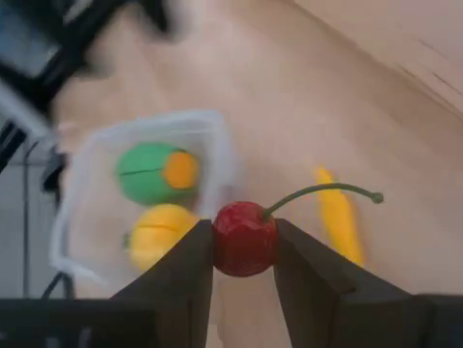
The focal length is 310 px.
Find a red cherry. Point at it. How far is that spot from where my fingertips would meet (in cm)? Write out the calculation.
Where the fingertips would meet: at (245, 229), depth ≈ 10.9 cm
Red cherry: at (245, 238), depth ≈ 9.5 cm
Forward = object depth − fingertip depth = 9.5 − 10.9 = -1.4 cm
Right of the fingertips ≈ -0.1 cm
Down from the fingertips ≈ 0.0 cm
Total distance = √(forward² + right² + down²) = √((-1.4)² + (-0.1)² + 0.0²) = 1.4 cm
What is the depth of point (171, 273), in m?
0.067
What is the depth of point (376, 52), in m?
0.200
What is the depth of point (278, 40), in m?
0.258
